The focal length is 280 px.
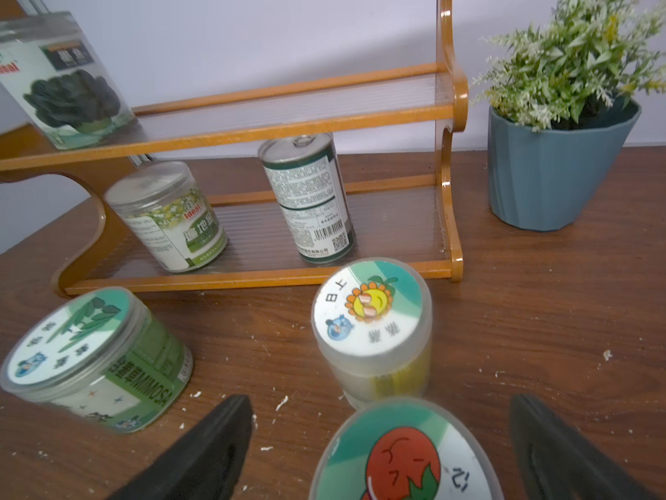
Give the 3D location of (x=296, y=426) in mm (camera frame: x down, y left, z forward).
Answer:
(136, 29, 236)

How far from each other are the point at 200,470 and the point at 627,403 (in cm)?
27.7

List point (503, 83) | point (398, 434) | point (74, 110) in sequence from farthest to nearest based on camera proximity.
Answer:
point (74, 110), point (503, 83), point (398, 434)

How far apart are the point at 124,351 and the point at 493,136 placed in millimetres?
388

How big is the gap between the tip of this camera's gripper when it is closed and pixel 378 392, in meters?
0.108

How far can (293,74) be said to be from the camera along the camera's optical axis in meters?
0.532

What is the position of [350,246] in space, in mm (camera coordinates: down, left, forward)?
(-4, -25, 348)

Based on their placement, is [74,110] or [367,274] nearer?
[367,274]

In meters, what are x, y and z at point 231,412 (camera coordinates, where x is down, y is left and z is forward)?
(0.048, 0.031, 0.092)

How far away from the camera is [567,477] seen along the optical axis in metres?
0.059

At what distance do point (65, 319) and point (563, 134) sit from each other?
0.448 metres

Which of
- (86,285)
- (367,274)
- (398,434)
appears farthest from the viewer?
(86,285)

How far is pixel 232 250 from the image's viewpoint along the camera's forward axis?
1.320 feet

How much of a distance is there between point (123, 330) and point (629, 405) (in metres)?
0.384

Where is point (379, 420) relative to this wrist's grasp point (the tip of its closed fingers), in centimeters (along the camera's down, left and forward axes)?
(3.0, -1.1, 4.7)

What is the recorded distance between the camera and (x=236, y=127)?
11.00 inches

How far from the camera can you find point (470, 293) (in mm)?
282

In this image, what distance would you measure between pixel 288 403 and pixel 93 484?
0.498ft

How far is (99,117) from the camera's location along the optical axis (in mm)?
330

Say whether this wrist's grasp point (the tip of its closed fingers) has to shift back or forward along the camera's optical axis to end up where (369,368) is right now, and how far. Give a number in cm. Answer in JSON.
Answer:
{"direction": "forward", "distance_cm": 7.9}

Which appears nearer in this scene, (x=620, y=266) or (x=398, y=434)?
(x=398, y=434)

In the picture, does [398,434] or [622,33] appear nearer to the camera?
[398,434]

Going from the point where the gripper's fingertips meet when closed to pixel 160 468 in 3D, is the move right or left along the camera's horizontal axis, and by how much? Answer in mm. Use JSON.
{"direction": "left", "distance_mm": 56}

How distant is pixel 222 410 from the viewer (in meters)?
0.094

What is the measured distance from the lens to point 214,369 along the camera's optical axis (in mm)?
292

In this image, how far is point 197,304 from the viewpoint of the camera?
1.184 feet

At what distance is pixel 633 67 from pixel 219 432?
0.388 metres
